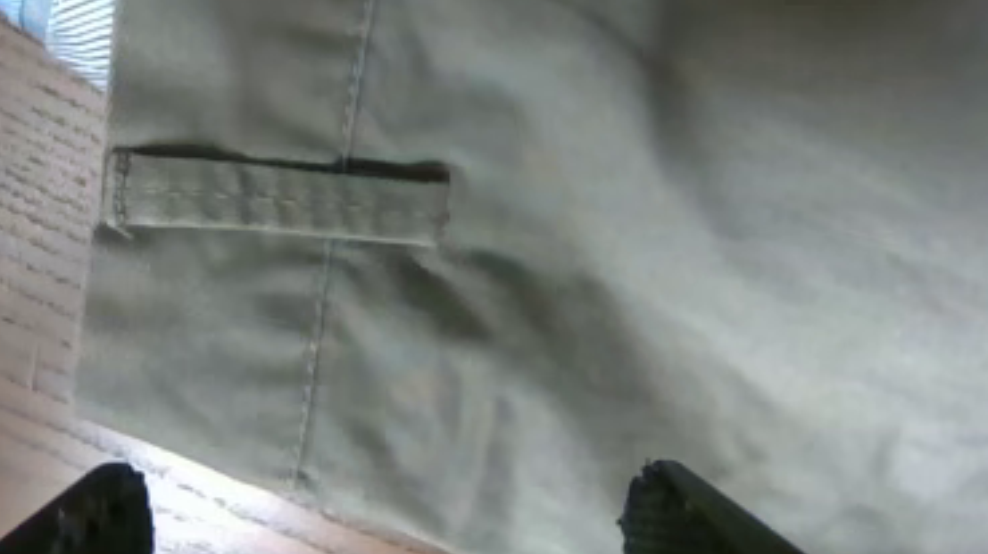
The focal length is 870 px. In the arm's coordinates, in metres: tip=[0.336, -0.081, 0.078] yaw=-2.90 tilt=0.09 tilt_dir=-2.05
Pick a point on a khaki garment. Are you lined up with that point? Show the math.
Khaki garment: pixel (673, 121)
Spot straight below the gripper: (363, 201)
Error right in the image ≈ 0.060 m
Error up in the image ≈ 0.018 m
Image right, in the arm's axes = (cos(yaw), sin(yaw)) = (cos(-2.90), sin(-2.90)) = (-0.971, -0.239)
Image up, in the arm's axes = (-sin(yaw), cos(yaw)) = (0.239, -0.971)
Move = error right × image right + error up × image up = 0.060 × (-0.971, -0.239) + 0.018 × (0.239, -0.971) = (-0.054, -0.032) m
Target = tip + move = (0.336, -0.081) + (-0.054, -0.032) = (0.282, -0.113) m
Length of the move = √((-0.054)² + (-0.032)²) = 0.063 m
Lined up (within 0.02 m)? 0.063 ≥ 0.02, so no
